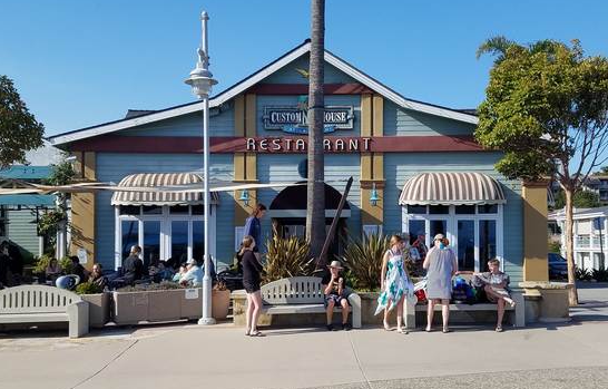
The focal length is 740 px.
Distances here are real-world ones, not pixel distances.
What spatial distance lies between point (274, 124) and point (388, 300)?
9.14 meters

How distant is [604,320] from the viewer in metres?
12.2

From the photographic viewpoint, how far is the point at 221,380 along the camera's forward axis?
25.9 feet

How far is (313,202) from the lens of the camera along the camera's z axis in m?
13.2

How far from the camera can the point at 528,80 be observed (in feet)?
51.1

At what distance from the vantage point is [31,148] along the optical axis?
18.8 meters

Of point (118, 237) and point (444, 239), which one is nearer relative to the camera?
point (444, 239)

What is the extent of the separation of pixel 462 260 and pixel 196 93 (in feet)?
30.7

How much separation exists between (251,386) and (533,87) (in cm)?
1036

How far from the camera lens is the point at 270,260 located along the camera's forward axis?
1246cm

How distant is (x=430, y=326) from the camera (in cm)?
1107

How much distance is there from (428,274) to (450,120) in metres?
8.81

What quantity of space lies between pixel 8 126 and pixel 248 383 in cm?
1242

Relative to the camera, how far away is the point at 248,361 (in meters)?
8.97

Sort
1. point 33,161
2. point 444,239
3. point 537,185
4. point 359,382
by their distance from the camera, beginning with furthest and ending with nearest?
1. point 33,161
2. point 537,185
3. point 444,239
4. point 359,382

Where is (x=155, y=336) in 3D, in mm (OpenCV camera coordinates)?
(-2213, 2105, 11235)

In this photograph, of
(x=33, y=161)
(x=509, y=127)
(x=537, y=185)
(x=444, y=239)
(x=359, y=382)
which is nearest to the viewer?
(x=359, y=382)

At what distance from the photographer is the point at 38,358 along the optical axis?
9591mm

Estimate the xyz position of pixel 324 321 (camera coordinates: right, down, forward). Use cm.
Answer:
(33, 201, 1185)

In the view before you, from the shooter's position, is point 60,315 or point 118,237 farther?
point 118,237

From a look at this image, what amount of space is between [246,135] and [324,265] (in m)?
7.23

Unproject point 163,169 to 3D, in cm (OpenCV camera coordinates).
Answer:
(-364, -64, 1933)

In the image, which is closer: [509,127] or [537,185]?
[509,127]
